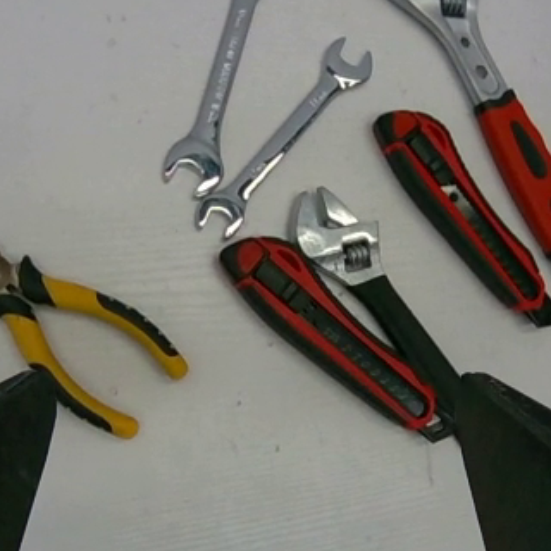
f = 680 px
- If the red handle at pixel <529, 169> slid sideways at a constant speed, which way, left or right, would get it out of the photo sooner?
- Right.
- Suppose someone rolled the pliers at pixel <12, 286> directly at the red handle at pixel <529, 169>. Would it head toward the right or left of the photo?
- Right.
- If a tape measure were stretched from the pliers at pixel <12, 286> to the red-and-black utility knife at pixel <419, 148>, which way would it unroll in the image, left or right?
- Right.
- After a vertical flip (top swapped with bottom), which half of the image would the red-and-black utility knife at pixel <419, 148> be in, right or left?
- Right.
